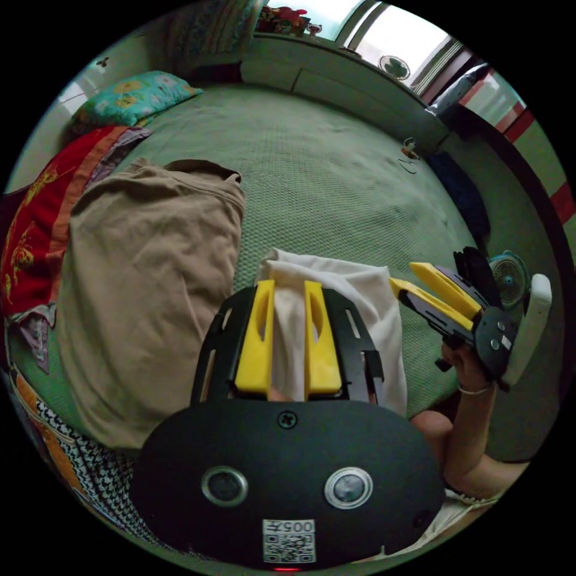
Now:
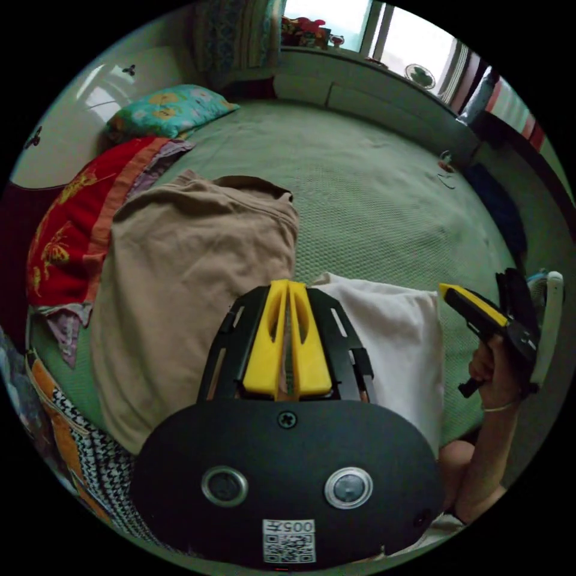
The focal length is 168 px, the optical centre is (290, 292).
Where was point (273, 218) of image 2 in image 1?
[218, 197]
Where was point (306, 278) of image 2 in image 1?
[254, 256]
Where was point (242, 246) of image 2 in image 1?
[187, 226]
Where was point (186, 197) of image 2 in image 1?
[137, 183]
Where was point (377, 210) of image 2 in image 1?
[329, 190]
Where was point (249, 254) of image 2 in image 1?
[194, 233]
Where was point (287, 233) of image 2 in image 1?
[233, 212]
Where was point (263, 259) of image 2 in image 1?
[208, 237]
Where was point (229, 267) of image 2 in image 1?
[175, 247]
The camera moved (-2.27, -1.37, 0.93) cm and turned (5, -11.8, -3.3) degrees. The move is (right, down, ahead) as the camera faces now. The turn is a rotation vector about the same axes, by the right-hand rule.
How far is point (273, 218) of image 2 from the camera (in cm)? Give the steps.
Same point in image 1: (218, 197)
Lens distortion: too large to triangulate
Depth ≈ 19.8 cm
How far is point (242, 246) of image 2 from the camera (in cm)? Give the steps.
Same point in image 1: (187, 226)
Lens distortion: too large to triangulate
Depth ≈ 18.0 cm
